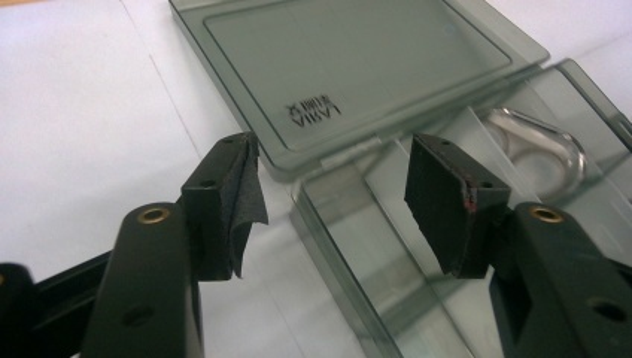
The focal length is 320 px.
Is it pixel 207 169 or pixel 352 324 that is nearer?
pixel 207 169

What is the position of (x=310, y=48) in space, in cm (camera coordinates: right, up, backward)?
(-0.4, 8.2, -20.3)

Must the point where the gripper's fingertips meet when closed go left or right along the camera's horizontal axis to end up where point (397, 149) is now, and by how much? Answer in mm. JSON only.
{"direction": "right", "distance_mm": 30}

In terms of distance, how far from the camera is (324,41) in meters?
0.209

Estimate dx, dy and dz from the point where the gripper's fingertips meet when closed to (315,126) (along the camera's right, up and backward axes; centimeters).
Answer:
(-0.5, 2.4, -6.5)

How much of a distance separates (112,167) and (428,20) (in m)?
0.232

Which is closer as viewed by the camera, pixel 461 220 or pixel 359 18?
pixel 461 220

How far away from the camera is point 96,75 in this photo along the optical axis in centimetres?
16.4

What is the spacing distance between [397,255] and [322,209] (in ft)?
0.146

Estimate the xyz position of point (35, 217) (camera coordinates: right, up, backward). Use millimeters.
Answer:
(-117, -16, -134)

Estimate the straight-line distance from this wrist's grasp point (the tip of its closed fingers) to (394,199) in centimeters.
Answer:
7.3

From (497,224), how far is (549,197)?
10.6 cm

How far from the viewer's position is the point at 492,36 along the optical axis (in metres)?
0.253

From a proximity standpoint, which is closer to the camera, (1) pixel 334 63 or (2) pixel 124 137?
(2) pixel 124 137

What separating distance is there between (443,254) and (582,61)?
0.933 feet

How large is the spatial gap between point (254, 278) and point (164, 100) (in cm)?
10.2

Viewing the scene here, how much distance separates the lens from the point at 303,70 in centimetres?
19.4

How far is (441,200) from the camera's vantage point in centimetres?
9.3

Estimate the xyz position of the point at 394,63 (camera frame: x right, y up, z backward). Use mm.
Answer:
(52, 78, -216)

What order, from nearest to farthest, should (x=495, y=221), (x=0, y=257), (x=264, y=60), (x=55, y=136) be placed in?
(x=495, y=221), (x=0, y=257), (x=55, y=136), (x=264, y=60)

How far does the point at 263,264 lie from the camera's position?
14.8 cm

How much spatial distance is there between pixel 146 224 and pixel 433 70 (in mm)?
210

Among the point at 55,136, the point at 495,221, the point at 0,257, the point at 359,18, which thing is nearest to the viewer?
the point at 495,221

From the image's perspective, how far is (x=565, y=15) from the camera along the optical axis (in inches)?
11.47

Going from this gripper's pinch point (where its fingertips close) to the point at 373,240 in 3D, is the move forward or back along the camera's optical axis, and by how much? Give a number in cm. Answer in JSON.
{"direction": "forward", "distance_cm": 5.7}

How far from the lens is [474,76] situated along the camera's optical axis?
0.230 m

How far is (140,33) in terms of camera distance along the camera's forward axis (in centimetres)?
17.9
